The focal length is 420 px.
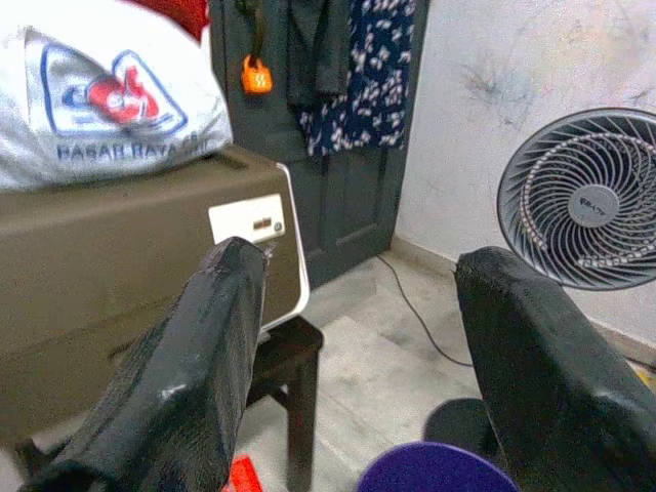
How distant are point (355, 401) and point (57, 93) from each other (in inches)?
36.45

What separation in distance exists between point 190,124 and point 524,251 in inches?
21.45

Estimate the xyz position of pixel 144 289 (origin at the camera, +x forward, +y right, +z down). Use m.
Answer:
(0.438, -0.193, 0.049)

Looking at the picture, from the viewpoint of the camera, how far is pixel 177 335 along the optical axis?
0.063 meters

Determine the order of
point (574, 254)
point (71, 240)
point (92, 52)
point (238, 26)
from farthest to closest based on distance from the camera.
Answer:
1. point (238, 26)
2. point (574, 254)
3. point (92, 52)
4. point (71, 240)

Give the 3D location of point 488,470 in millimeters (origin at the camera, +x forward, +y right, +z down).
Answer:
(648, 246, 352)

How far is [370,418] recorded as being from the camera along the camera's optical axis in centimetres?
104.3

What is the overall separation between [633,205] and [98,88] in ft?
2.361

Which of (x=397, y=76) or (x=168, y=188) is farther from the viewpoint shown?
(x=397, y=76)

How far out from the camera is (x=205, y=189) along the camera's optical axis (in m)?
0.469

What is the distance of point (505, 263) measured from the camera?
86mm

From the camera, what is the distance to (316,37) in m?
1.023

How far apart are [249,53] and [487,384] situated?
1.035 meters

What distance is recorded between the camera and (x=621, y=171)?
60.0cm

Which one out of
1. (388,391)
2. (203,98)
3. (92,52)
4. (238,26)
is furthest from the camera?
(388,391)

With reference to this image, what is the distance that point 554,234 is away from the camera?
663 mm

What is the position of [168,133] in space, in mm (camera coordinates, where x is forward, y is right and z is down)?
(516, -197, -134)

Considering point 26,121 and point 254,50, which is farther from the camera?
point 254,50

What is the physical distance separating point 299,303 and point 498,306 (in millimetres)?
510

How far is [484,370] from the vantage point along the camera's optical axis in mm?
87

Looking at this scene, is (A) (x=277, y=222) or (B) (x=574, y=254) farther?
(B) (x=574, y=254)

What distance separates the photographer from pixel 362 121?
1300 mm

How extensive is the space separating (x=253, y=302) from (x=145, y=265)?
39.2 cm
